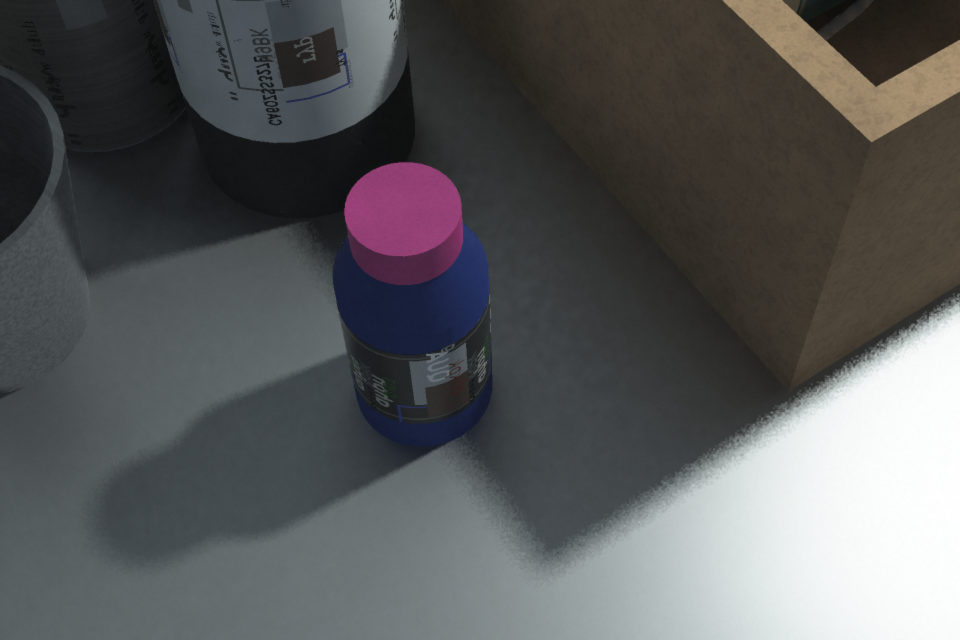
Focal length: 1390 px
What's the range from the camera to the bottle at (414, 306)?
The z-distance from the camera to the bottle at (414, 306) is 0.363 m.
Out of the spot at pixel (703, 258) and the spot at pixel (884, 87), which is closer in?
In the comparison between the spot at pixel (703, 258) and the spot at pixel (884, 87), the closer to the camera is the spot at pixel (884, 87).
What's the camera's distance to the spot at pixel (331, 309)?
The scene depth at the spot at pixel (331, 309) is 0.449 m.
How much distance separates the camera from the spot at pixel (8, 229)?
The z-distance from the camera to the spot at pixel (8, 229) is 0.457 m.
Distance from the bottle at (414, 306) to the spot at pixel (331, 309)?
From the spot at pixel (331, 309) to the bottle at (414, 306) it is 0.092 m.
